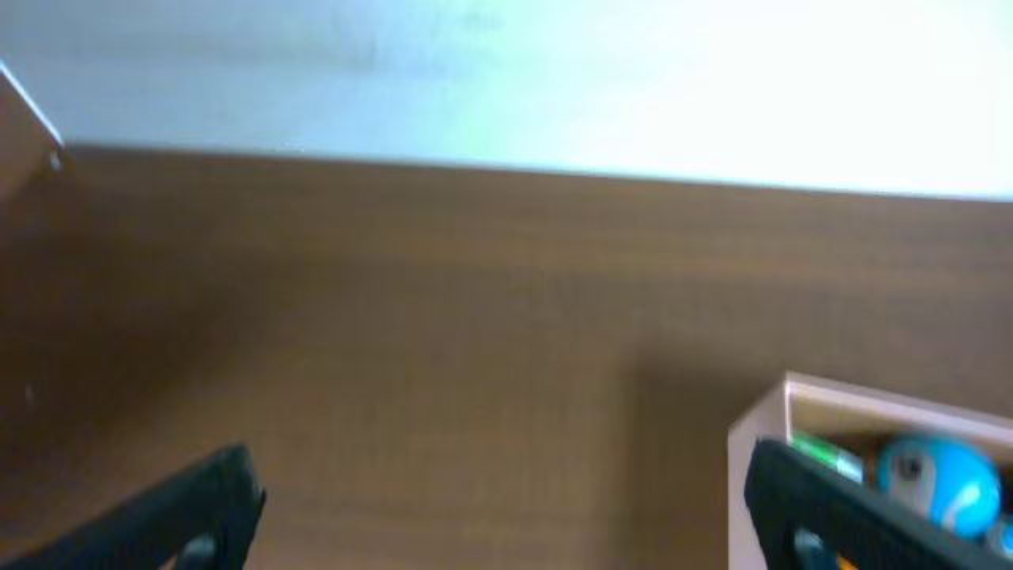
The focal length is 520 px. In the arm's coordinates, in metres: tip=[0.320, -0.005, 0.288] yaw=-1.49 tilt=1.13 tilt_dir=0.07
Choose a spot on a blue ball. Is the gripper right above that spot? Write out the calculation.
Blue ball: at (937, 475)
Going straight down, the gripper lands: below the image
Gap right in the image: about 0.267 m
Gap up in the image: about 0.069 m
Image right, in the arm's axes = (cos(yaw), sin(yaw)) = (cos(-1.49), sin(-1.49)) = (0.081, -0.997)
Image up, in the arm's axes = (-sin(yaw), cos(yaw)) = (0.997, 0.081)
Move = gap right * image right + gap up * image up = 0.267 * (0.081, -0.997) + 0.069 * (0.997, 0.081) = (0.090, -0.261) m
New position = tip + move = (0.320, -0.005) + (0.090, -0.261) = (0.410, -0.266) m
Length of the move = sqrt(0.090^2 + (-0.261)^2) = 0.276 m
Lined up (within 0.02 m)? 0.276 >= 0.02, so no
